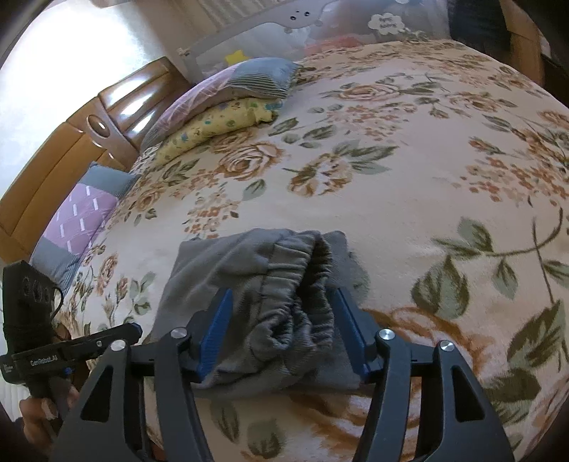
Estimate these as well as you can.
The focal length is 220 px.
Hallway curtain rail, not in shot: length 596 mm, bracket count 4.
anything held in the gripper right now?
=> Nothing is clearly gripped; the jaws look open over the grey garment, and I can't tell if the tips are touching it.
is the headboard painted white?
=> No, it's brown.
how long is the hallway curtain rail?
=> The hallway curtain rail is 596 mm long.
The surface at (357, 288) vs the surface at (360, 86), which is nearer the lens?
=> The nearer one is the surface at (357, 288).
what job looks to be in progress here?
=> Looks like a piece of clothing is being folded or handled on a bed.
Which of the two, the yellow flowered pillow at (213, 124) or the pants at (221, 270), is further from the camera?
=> It would be the yellow flowered pillow.
